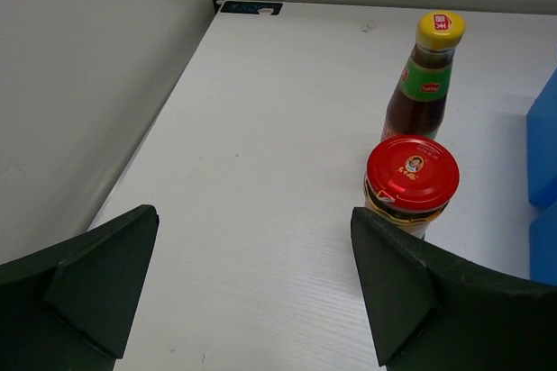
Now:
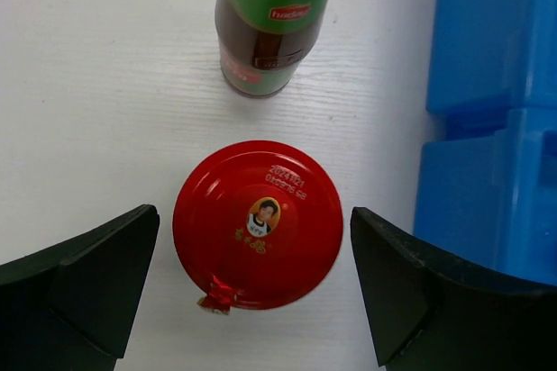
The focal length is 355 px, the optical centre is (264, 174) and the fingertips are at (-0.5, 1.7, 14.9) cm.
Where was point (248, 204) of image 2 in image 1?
[406, 157]
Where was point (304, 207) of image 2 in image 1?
[436, 162]
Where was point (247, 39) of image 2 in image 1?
[407, 112]
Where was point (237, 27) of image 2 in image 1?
[402, 106]
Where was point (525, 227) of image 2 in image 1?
out of view
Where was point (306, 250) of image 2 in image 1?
[438, 182]
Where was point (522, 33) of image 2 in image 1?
out of view
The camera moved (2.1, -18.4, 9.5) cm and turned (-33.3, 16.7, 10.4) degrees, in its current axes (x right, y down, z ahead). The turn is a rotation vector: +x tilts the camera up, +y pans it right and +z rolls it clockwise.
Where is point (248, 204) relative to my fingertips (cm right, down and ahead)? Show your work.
Same point in image 1: (406, 157)
Lens distortion: small
Corrected for the turn = (406, 157) rotated by (33.3, -16.7, -10.4) degrees = (286, -96)
Shift in y = -96 − 204 = -300 px
Pixels from centre = -96 − 174 = -270 px
Depth = (focal length × move down − pixels from centre × move ahead) ÷ shift = (355 × (-18.4) − (-270) × 9.5) ÷ (-300) = (-6532 − (-2565)) ÷ (-300) = -3967 ÷ (-300) = 13.2 cm
Right of the camera = (x − centre x) × depth ÷ focal length = (248 − 264) × 13.2 ÷ 355 = -0.6 cm
Down from the camera = (y − centre y) × depth ÷ focal length = (204 − 174) × 13.2 ÷ 355 = 1.1 cm
Offset = (right, down, depth) − fingertips = (-0.6, 1.1, 13.2) − (-0.5, 1.7, 14.9) = (-0.1, -0.6, -1.7) cm
If I closed now, would that point be between the fingertips? maybe
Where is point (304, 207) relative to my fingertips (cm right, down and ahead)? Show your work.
Same point in image 1: (436, 162)
Lens distortion: small
Corrected for the turn = (436, 162) rotated by (33.3, -16.7, -10.4) degrees = (318, -92)
Shift in y = -92 − 207 = -299 px
Pixels from centre = -92 − 174 = -266 px
Depth = (focal length × move down − pixels from centre × move ahead) ÷ shift = (355 × (-18.4) − (-266) × 9.5) ÷ (-299) = (-6532 − (-2527)) ÷ (-299) = -4005 ÷ (-299) = 13.4 cm
Right of the camera = (x − centre x) × depth ÷ focal length = (304 − 264) × 13.4 ÷ 355 = 1.5 cm
Down from the camera = (y − centre y) × depth ÷ focal length = (207 − 174) × 13.4 ÷ 355 = 1.2 cm
Offset = (right, down, depth) − fingertips = (1.5, 1.2, 13.4) − (-0.5, 1.7, 14.9) = (2.0, -0.5, -1.5) cm
If I closed now, would that point be between the fingertips? maybe
